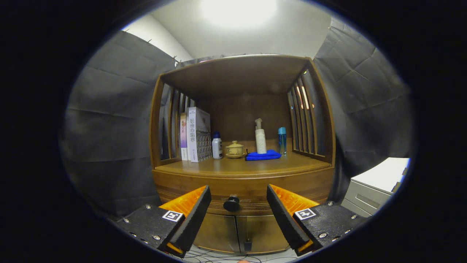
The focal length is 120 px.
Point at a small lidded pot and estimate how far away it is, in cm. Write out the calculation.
Pixel: (234, 149)
Endpoints: (225, 149), (245, 149)
Size in the image = 245 - 225 = 20 px
Actual size: about 8.9 cm
Depth = focal length * actual size / size in the image = 120 * 8.9 / 20 = 53.4 cm
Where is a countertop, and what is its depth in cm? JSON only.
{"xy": [240, 167], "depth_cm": 34.6}
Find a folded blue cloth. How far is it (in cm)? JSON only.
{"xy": [263, 155], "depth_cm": 44.1}
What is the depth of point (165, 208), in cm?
7.5
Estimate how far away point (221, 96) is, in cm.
61.0
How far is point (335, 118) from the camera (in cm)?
81.8
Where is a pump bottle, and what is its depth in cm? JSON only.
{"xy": [260, 137], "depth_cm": 52.3}
